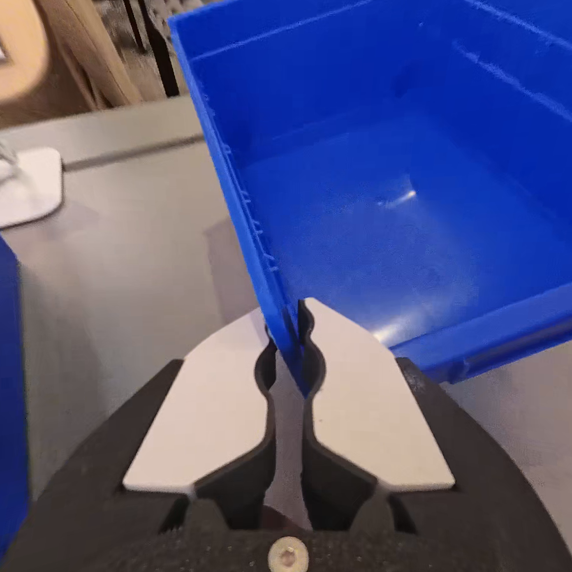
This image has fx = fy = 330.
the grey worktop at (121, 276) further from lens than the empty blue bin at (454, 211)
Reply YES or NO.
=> YES
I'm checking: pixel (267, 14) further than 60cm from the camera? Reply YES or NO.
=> NO
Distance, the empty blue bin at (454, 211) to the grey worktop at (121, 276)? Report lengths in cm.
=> Somewhere around 27.6cm.
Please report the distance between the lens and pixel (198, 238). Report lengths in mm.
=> Close to 334mm.
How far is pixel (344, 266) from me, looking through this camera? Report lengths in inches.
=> Pixel (344, 266) sits about 9.1in away.
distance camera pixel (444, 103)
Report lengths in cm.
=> It's 29.2cm away.
